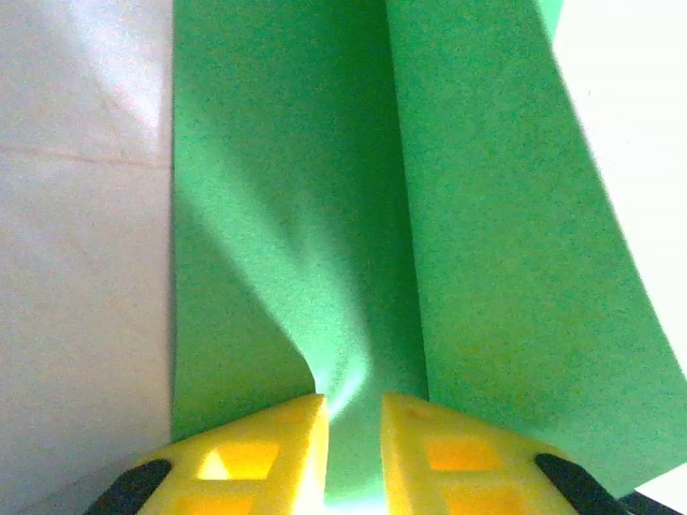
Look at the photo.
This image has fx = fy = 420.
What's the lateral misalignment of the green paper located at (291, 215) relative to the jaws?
1.1 cm to the left
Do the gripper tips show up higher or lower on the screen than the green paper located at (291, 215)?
lower
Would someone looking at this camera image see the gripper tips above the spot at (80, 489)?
yes
